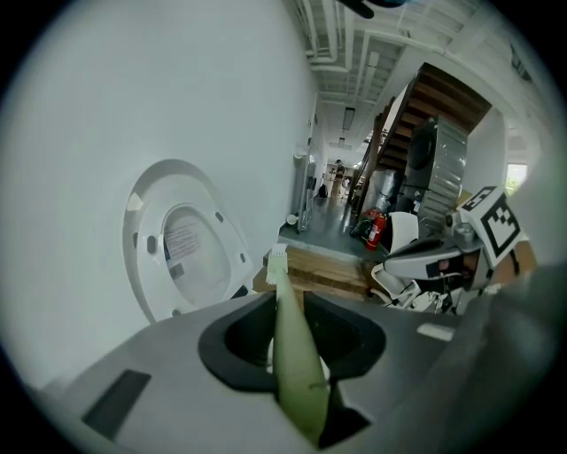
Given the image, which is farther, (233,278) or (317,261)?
(317,261)

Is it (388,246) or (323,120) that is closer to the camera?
(388,246)

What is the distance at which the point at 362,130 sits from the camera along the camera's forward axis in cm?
283.2

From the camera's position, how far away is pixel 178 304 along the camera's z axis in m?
0.247

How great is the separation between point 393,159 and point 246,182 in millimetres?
3039

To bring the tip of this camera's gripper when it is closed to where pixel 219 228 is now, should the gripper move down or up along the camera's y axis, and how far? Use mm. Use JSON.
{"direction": "up", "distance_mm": 45}

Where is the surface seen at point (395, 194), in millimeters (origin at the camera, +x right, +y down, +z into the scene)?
(1707, -484, 1718)

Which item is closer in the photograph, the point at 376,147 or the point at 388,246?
the point at 388,246

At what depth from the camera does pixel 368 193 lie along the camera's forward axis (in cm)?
222.1

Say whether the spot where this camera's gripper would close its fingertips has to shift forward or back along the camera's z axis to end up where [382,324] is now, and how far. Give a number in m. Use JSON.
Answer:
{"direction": "back", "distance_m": 0.065}

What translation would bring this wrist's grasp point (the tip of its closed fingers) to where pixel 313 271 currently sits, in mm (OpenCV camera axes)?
(246, 374, 1082)

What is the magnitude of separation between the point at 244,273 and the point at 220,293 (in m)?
0.126

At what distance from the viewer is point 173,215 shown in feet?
1.031

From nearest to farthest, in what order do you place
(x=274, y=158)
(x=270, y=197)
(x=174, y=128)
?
(x=174, y=128)
(x=274, y=158)
(x=270, y=197)

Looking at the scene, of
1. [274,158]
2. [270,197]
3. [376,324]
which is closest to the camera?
[376,324]

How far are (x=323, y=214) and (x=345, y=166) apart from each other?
10.397 ft

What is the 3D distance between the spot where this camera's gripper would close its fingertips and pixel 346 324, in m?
0.058

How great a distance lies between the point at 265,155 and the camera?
85.4 cm

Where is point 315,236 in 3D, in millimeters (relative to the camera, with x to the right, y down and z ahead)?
(389, 137, 1705)

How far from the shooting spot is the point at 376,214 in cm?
157.4

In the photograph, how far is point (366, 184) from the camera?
2655 millimetres

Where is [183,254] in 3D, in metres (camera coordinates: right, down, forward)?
(-0.313, 0.087, 0.350)

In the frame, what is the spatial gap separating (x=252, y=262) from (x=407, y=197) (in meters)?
1.895

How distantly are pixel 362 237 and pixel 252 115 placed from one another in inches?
69.46

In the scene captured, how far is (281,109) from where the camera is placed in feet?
2.832

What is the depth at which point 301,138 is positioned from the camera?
154.7cm

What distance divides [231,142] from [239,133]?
7.6cm
